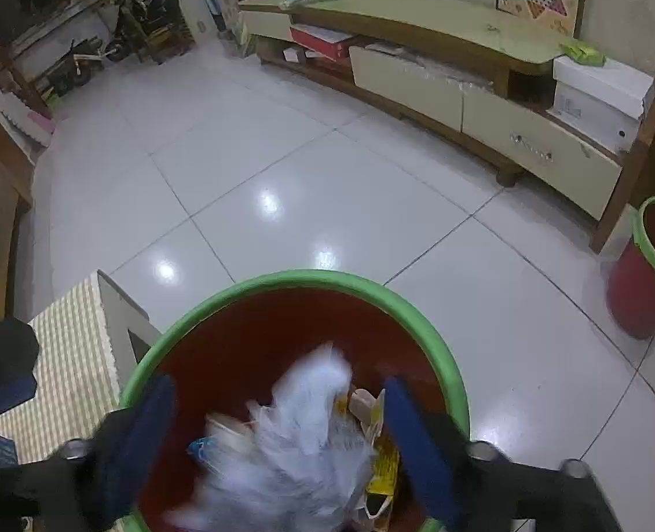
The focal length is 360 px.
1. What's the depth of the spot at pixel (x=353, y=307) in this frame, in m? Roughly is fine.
Roughly 0.26 m.
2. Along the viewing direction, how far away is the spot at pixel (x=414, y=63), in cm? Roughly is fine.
Around 92 cm.
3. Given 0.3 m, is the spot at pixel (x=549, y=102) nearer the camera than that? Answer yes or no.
no
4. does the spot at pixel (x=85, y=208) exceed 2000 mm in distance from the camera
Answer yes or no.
no
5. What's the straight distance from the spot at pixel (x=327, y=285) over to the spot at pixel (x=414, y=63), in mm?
Estimated: 949 mm.
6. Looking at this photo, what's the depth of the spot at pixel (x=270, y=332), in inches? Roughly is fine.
I'd estimate 12 in.
